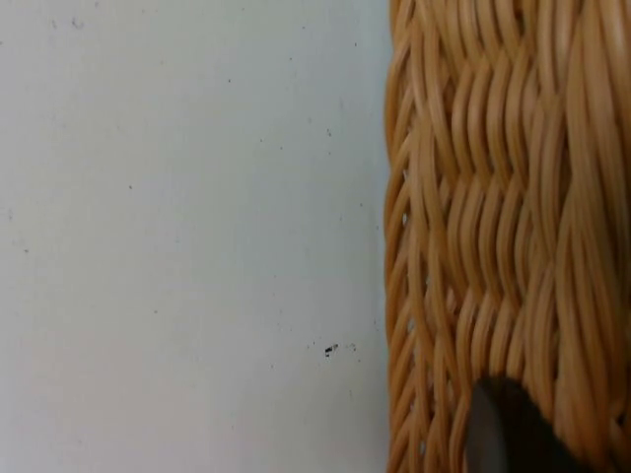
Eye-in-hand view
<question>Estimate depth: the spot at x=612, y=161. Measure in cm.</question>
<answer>Estimated at 9.8 centimeters.</answer>
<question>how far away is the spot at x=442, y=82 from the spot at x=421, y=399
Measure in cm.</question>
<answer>Around 7.7 centimeters.</answer>
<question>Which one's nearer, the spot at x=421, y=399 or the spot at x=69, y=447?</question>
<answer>The spot at x=421, y=399, I think.</answer>
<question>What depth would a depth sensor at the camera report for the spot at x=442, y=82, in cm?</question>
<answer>The spot at x=442, y=82 sits about 13.4 centimeters away.</answer>
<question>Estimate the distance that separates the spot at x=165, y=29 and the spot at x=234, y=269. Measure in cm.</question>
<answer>approx 8.6 centimeters</answer>
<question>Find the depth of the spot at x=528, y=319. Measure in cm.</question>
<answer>About 11.7 centimeters from the camera.</answer>
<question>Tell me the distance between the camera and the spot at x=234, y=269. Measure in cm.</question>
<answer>22.4 centimeters from the camera.</answer>
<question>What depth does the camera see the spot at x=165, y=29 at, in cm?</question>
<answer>20.5 centimeters or so.</answer>
